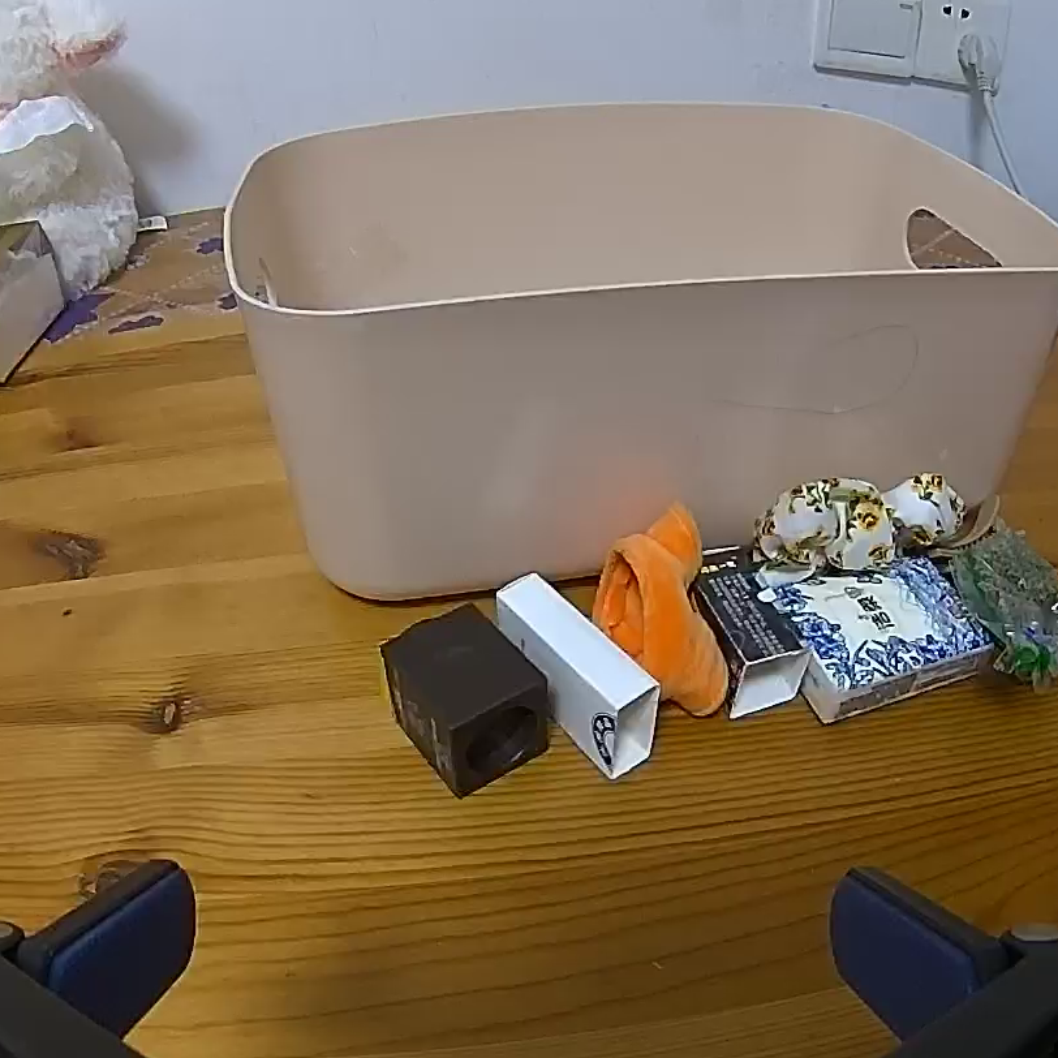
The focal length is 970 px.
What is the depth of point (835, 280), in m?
0.255
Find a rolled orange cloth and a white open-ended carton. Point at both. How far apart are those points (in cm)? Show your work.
Rolled orange cloth: at (658, 609), depth ~ 28.0 cm
White open-ended carton: at (577, 672), depth ~ 27.1 cm
Gap across the image ~ 3.0 cm
Depth gap = 28.0 - 27.1 = 0.9 cm
Straight-line distance = sqrt(gap across the image**2 + depth gap**2) = sqrt(3.0**2 + 0.9**2) = 3.1 cm
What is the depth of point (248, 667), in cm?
31.7
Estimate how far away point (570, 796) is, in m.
0.278
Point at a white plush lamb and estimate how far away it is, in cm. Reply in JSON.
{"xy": [20, 115], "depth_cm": 47.1}
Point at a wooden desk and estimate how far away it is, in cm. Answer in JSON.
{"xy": [20, 701], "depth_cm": 30.9}
